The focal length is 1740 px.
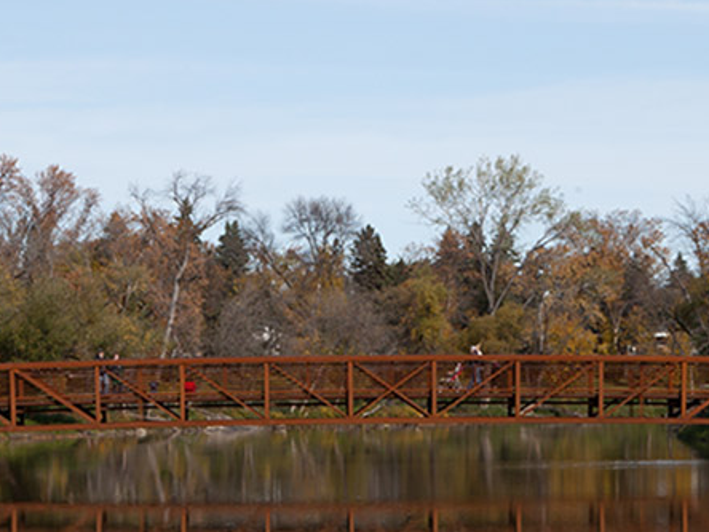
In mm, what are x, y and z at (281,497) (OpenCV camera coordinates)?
(-1266, 4035, 30142)

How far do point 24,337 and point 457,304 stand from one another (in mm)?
28904

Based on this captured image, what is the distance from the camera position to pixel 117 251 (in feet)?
259

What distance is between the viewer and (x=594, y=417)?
114ft

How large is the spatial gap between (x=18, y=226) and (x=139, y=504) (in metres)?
47.1

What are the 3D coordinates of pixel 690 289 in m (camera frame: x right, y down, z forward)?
(13.88, 0.99, 71.47)

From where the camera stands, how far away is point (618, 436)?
5579 centimetres

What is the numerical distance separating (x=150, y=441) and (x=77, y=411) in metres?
19.6

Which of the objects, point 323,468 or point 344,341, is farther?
point 344,341

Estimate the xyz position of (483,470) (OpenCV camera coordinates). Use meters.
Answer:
(2.77, 4.40, 37.23)

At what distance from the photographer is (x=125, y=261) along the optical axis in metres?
74.4

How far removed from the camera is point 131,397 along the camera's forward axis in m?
37.4

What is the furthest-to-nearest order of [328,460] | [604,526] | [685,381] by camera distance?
[328,460], [685,381], [604,526]

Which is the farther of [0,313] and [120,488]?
[0,313]

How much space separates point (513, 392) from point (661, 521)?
11.1 meters

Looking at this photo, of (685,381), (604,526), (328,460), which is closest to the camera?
(604,526)

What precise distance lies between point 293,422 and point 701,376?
42.7ft

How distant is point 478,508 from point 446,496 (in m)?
2.62

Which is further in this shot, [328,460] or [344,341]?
[344,341]

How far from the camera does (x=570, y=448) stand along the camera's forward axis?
4789cm

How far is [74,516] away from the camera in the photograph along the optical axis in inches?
1054

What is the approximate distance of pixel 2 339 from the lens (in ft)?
178

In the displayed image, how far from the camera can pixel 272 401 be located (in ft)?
115
